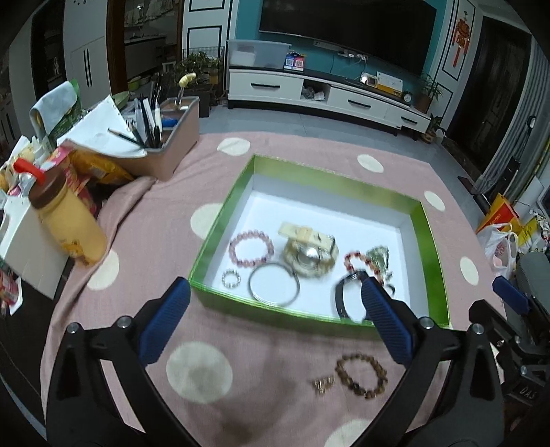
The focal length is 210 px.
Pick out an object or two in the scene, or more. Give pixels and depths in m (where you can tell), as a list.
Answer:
- yellow bottle (69, 220)
- green box (220, 220): 0.217 m
- brown bead bracelet (361, 374)
- pink cloth (154, 234): 0.269 m

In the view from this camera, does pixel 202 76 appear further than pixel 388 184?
Yes

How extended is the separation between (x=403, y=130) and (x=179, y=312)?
256.3 centimetres

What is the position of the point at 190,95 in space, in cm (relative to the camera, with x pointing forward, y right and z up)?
(134.1, -65.1, 94.4)

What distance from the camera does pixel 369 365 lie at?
0.612 feet

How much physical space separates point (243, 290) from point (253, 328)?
0.048m

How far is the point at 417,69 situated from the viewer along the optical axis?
1.398 metres

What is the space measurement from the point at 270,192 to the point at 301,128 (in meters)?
1.366

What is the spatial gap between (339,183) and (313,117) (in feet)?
5.489

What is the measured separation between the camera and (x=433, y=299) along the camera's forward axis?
0.629 feet

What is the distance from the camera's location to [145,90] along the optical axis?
6.706ft

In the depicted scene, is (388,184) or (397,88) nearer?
(388,184)

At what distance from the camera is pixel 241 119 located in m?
1.514

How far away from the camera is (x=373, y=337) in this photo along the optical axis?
19.1 centimetres

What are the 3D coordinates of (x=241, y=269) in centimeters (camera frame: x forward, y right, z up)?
(25.2, -4.1, -6.3)

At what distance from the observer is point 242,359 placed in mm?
185

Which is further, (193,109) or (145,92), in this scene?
(145,92)

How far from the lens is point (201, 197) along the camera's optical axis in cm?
32.7
